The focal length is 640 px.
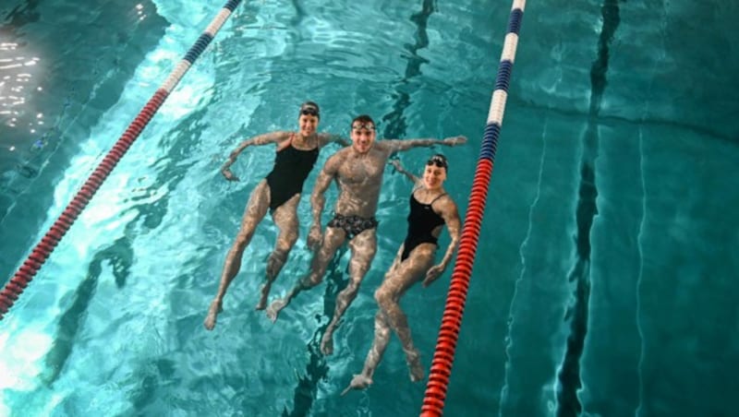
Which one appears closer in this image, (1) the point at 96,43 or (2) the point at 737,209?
(2) the point at 737,209

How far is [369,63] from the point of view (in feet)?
19.5

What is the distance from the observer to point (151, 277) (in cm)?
435

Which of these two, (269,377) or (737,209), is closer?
(269,377)

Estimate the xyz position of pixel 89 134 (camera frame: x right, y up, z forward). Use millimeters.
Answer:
(-2387, 633, 5410)

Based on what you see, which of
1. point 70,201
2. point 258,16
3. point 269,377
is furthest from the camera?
point 258,16

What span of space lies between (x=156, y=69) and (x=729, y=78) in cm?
530

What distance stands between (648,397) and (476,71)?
3.25 metres

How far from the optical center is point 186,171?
5.03m

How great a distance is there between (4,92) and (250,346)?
342 centimetres

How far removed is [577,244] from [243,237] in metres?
2.43

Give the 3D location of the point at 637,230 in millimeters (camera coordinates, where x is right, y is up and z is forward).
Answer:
(1973, -160, 4672)

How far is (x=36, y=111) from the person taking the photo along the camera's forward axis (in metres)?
5.39

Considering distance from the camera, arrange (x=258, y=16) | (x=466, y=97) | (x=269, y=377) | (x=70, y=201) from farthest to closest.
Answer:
(x=258, y=16)
(x=466, y=97)
(x=70, y=201)
(x=269, y=377)

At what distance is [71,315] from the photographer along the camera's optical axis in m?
4.22

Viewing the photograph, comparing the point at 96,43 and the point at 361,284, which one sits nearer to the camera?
the point at 361,284

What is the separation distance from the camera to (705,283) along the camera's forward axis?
14.1ft

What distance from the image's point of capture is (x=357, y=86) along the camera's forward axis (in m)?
5.68

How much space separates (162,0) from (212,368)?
4800mm

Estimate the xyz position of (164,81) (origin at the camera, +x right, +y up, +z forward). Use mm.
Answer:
(-1732, 1075, 5379)

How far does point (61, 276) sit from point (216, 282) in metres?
1.16

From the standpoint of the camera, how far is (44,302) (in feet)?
14.1

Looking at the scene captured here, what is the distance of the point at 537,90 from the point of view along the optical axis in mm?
5793
